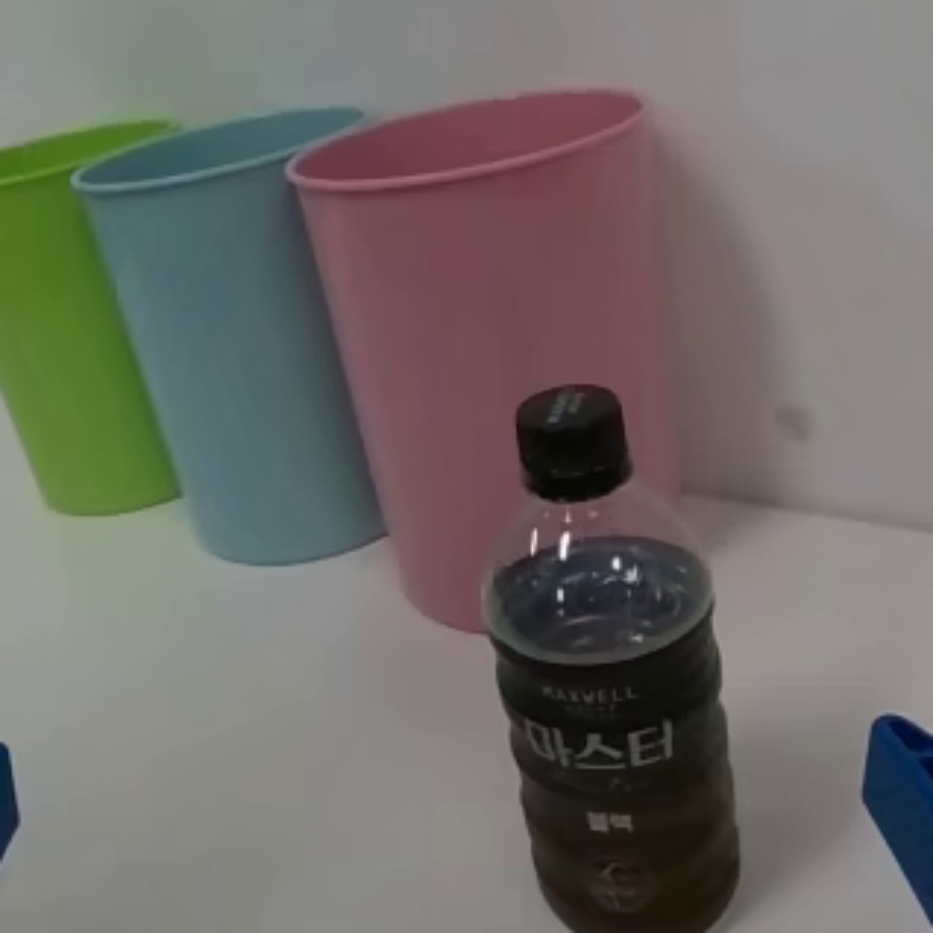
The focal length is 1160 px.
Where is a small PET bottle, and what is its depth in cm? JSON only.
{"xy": [605, 720], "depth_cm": 32.7}
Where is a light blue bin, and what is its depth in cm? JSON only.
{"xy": [247, 324], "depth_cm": 57.9}
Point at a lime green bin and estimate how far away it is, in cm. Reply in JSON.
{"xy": [48, 306], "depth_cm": 68.0}
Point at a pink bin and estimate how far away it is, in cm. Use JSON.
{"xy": [503, 344], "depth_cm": 47.6}
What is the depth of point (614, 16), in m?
0.55
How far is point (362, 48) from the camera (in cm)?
64.2
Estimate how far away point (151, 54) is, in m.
0.74
